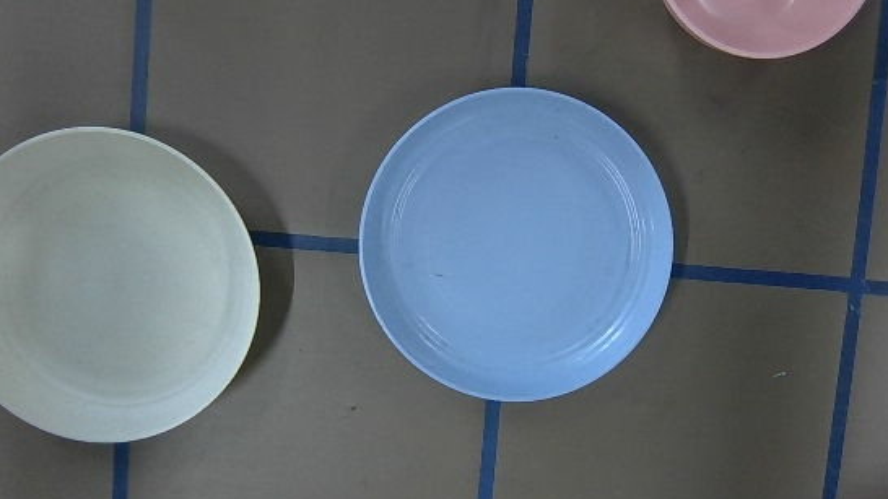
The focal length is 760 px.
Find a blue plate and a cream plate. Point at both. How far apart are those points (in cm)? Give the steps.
Blue plate: pixel (518, 241), depth: about 50.3 cm
Cream plate: pixel (111, 285), depth: about 49.6 cm
Offset in the image plane: about 26.9 cm
Depth offset = 50.3 - 49.6 = 0.7 cm
Straight-line distance = sqrt(offset in the image plane^2 + depth offset^2) = sqrt(26.9^2 + 0.7^2) = 26.9 cm
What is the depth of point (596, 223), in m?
0.50
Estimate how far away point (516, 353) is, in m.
0.51
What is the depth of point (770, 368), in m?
0.52
